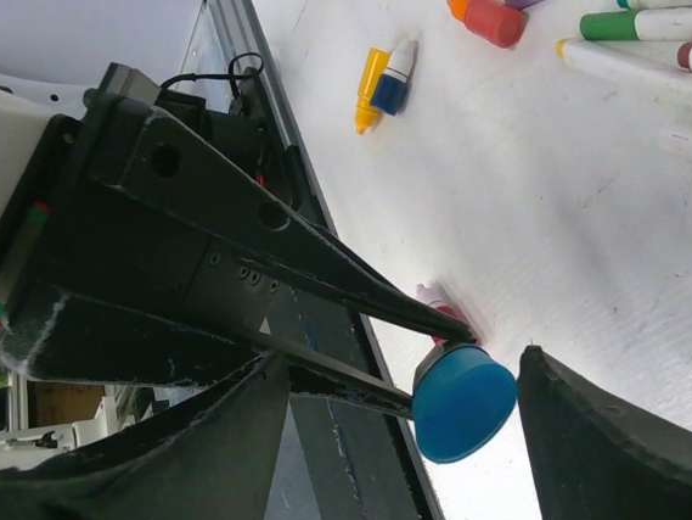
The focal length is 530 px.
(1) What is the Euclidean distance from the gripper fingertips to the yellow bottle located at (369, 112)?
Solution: 27.9 cm.
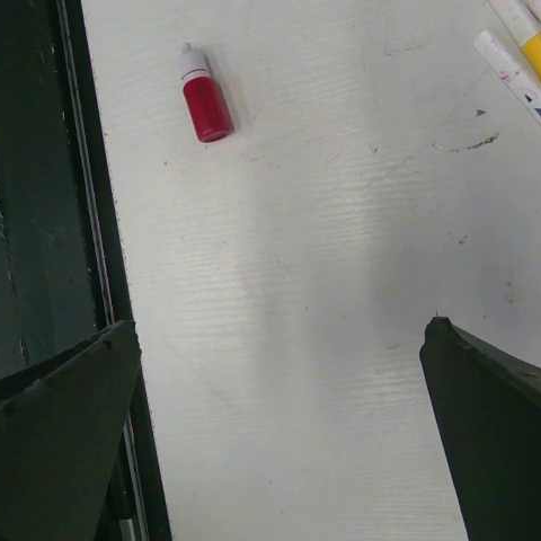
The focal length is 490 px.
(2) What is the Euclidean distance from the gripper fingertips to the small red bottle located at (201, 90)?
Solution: 18.9 cm.
